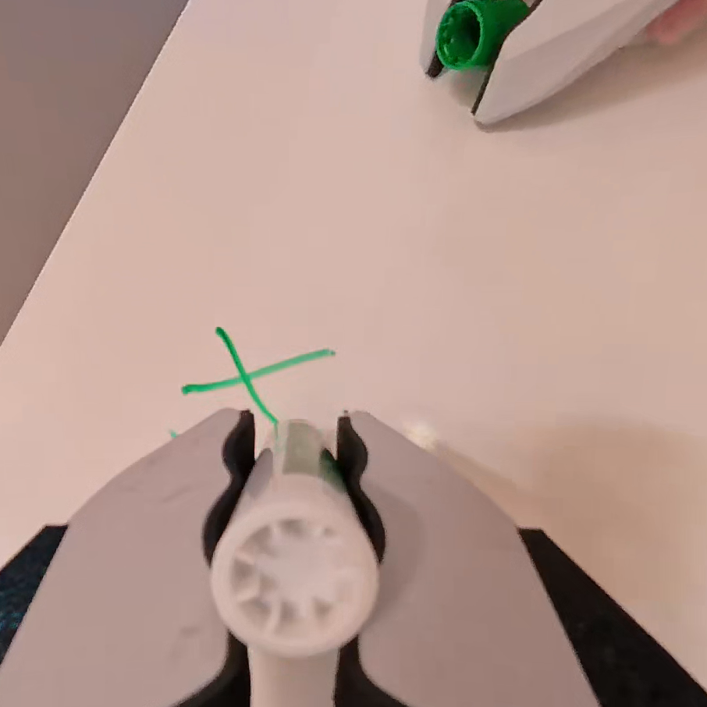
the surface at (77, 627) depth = 7 centimeters
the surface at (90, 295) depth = 20 centimeters
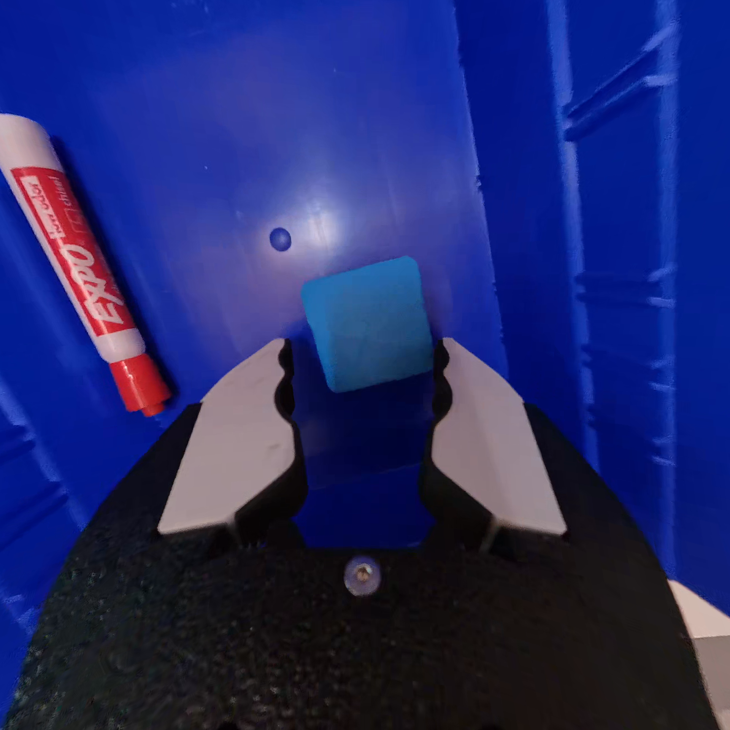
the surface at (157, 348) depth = 15 centimeters
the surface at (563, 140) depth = 9 centimeters
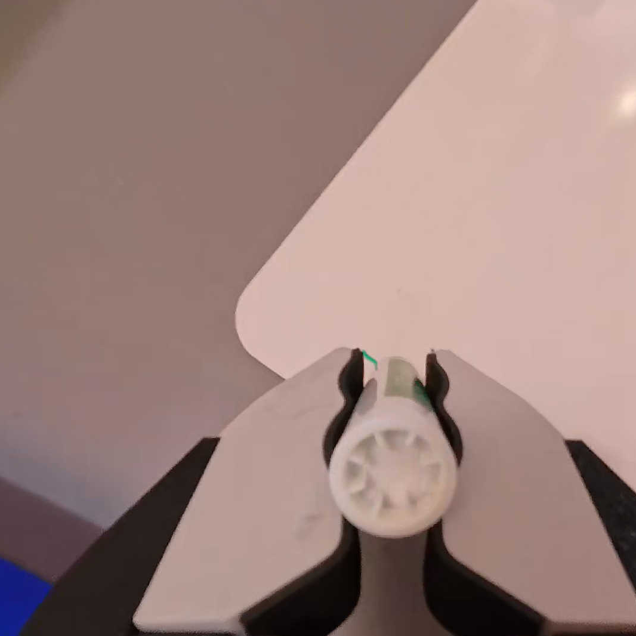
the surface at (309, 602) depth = 6 centimeters
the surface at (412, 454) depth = 7 centimeters
